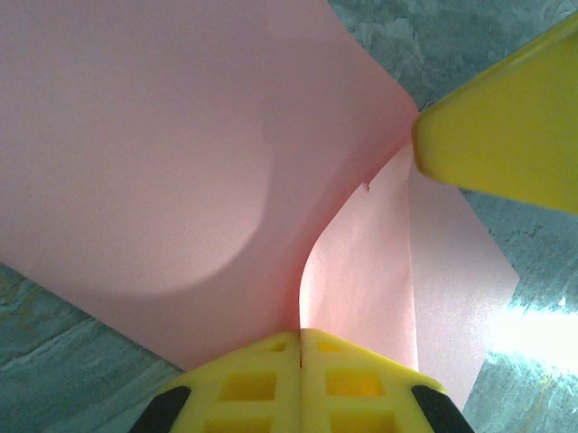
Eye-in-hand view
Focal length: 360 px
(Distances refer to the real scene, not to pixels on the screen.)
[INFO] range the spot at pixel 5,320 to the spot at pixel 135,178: 3cm
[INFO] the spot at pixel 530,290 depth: 16cm
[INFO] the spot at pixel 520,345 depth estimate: 16cm
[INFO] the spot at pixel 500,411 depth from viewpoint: 15cm
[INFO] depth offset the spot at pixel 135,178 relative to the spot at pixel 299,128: -2cm
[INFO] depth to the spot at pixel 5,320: 6cm
